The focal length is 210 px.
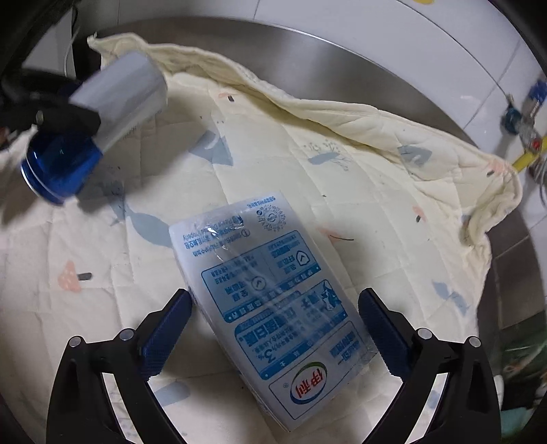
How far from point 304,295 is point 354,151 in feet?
0.681

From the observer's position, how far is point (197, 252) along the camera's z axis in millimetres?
85

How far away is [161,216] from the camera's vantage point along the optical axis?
0.438 ft

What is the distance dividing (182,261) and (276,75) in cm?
26.7

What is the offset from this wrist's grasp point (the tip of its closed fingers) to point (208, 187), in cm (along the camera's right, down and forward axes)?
(-5.1, -7.2, 2.6)

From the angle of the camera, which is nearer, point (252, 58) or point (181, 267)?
point (181, 267)

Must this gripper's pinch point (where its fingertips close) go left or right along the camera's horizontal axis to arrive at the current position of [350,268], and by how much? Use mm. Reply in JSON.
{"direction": "right", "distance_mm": 58}

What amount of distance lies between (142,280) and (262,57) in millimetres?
286

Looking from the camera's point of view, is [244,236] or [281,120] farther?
[281,120]

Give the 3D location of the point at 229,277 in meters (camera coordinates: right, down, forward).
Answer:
(-0.018, 0.018, 0.084)

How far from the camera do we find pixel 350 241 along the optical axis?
163 millimetres

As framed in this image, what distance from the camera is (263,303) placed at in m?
0.082

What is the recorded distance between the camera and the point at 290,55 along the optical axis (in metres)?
0.196

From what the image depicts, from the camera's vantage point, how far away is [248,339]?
0.072 m

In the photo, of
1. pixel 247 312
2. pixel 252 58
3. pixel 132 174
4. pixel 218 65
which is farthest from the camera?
pixel 252 58

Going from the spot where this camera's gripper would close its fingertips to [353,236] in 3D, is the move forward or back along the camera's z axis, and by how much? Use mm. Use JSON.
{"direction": "forward", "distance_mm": 38}

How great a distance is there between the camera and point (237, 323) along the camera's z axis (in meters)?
0.075

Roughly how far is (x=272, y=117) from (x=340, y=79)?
0.339 ft

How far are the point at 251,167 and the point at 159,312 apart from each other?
13.7cm

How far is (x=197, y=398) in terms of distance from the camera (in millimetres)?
85

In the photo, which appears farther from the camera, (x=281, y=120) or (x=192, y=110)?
(x=281, y=120)

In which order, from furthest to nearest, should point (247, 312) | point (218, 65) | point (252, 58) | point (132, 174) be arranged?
point (252, 58)
point (218, 65)
point (132, 174)
point (247, 312)

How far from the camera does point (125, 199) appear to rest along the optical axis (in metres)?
0.132

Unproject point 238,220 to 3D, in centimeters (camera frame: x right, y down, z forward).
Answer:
(-1.6, -0.6, 9.8)

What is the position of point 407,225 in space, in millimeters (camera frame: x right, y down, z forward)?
(146, -8, 195)

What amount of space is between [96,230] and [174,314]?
0.314 feet

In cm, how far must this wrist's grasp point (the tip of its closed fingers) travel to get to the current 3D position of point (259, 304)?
4.9
